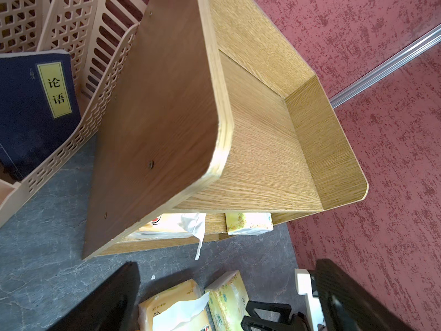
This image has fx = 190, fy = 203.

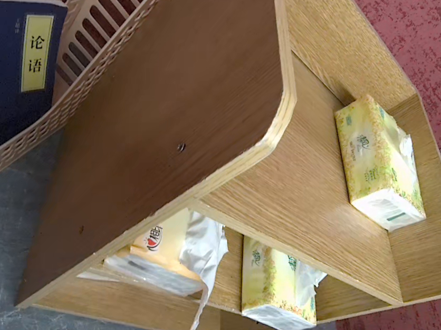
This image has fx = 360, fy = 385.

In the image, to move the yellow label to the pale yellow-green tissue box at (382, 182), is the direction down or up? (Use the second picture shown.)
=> down
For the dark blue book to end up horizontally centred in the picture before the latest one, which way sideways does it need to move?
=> right
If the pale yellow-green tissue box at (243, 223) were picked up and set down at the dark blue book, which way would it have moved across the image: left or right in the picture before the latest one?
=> left
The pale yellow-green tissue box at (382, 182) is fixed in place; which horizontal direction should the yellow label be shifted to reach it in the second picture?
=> right
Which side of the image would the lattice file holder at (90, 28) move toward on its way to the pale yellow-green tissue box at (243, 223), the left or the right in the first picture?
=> right
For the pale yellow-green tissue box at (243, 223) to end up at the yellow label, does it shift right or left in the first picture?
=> left
